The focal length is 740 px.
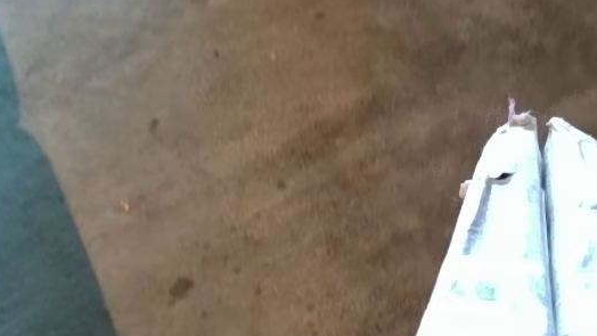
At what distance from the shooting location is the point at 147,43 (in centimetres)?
89.9

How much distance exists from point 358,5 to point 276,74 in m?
0.127

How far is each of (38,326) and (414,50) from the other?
1.543 feet

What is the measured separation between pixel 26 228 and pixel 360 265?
344mm

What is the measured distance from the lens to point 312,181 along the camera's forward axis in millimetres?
780

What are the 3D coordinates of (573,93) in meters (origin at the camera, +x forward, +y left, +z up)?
(0.759, -0.296, 0.081)

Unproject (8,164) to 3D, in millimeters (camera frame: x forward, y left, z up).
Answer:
(863, 295, 3)

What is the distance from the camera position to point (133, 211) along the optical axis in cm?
80.8

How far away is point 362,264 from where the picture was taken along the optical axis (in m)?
0.729

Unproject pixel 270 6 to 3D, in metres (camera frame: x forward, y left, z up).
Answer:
(0.889, 0.027, 0.187)

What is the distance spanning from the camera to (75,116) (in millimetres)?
874

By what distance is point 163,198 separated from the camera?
2.648 ft

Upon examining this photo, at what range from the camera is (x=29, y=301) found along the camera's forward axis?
2.589ft

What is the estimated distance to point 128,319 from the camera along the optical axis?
0.758 metres

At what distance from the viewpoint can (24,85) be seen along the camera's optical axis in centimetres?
90.5

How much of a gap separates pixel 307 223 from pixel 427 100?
0.186 meters
